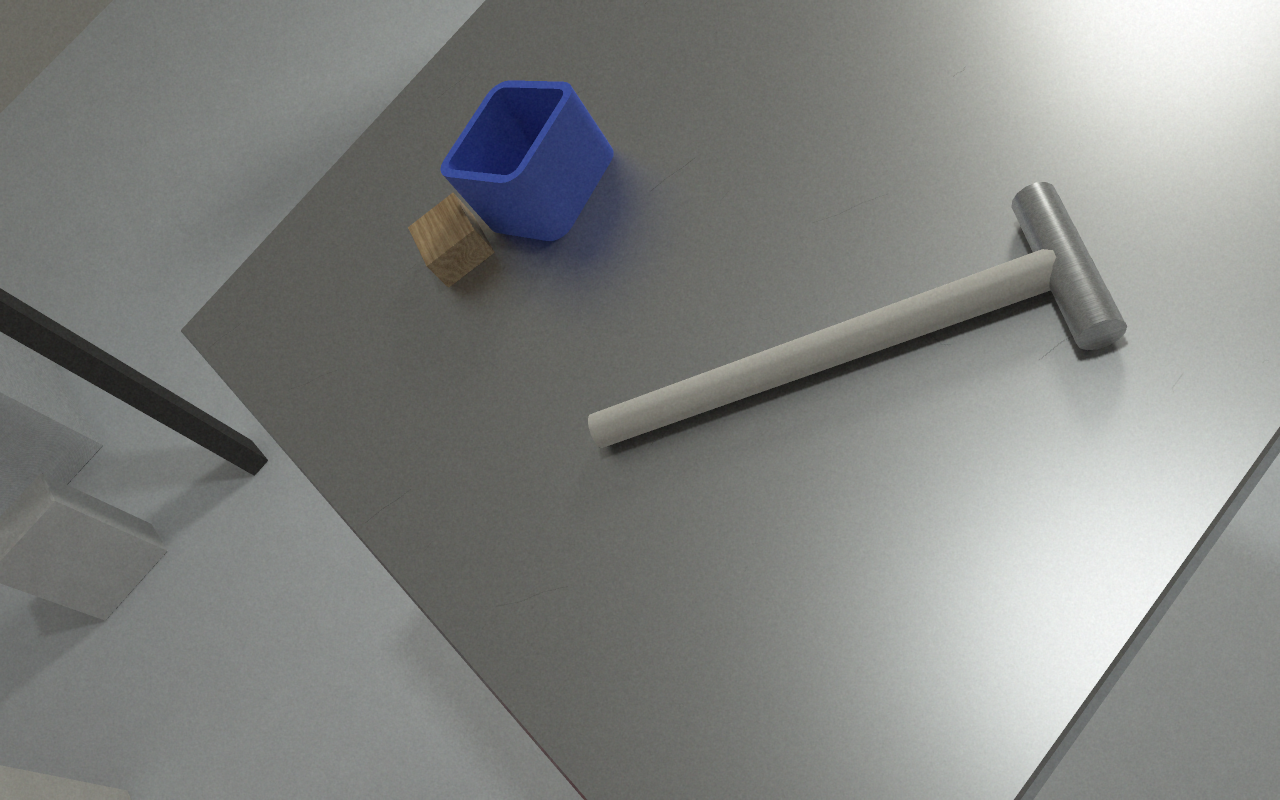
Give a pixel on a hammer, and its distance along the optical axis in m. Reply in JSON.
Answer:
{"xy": [901, 323], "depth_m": 0.566}

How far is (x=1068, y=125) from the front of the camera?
2.005ft

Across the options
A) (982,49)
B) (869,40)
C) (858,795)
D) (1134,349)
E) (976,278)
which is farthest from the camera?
(869,40)

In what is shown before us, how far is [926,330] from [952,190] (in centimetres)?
12.1

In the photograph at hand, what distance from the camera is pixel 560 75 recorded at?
2.960 ft

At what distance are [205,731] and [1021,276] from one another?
5.748 feet

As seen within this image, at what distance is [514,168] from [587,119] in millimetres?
99

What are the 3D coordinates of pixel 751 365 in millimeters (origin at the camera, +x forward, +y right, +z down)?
(596, 71, -22)

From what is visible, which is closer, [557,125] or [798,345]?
[798,345]

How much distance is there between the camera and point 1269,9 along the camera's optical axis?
0.59 meters

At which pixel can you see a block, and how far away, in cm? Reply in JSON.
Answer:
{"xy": [450, 240], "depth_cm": 79.4}

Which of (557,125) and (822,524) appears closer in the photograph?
(822,524)

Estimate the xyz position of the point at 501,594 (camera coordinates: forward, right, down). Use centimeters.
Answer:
(62.6, -9.3, 13.1)

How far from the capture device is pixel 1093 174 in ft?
1.92

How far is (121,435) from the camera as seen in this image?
2.40 m

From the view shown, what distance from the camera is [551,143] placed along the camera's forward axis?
2.437ft

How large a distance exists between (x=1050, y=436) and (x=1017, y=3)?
358 mm

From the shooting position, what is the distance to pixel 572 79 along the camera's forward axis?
89.0cm

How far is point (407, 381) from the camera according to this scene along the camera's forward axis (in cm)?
77.8
